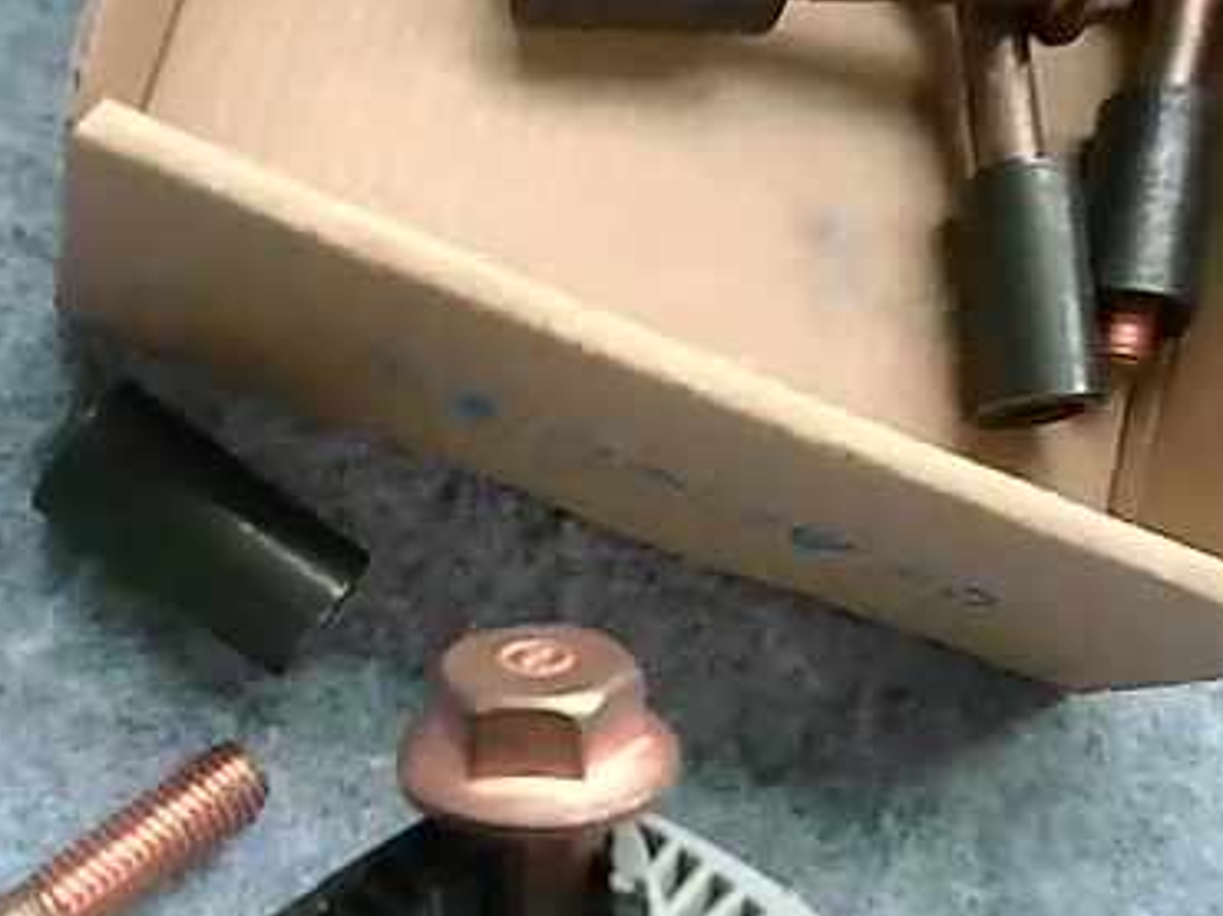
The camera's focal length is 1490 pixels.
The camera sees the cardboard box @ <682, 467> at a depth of 17 cm.
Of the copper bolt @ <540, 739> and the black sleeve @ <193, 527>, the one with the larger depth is the black sleeve.
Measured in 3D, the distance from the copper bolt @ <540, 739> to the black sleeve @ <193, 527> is 7 cm.
